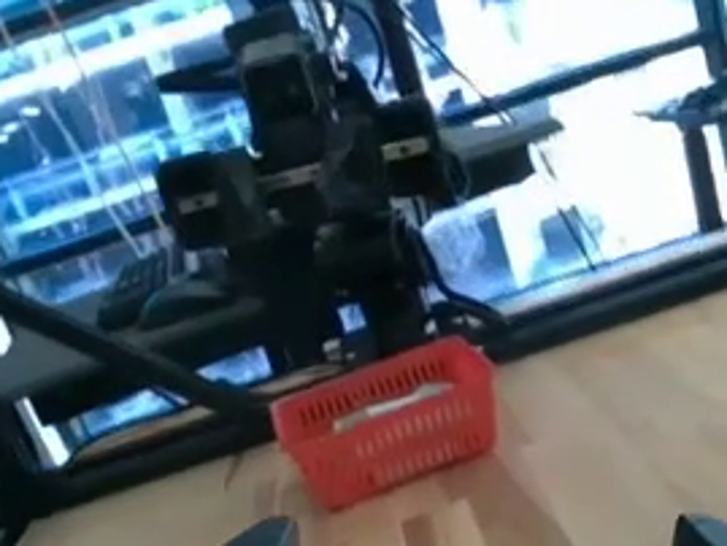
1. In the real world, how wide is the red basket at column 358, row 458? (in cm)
14.1 cm
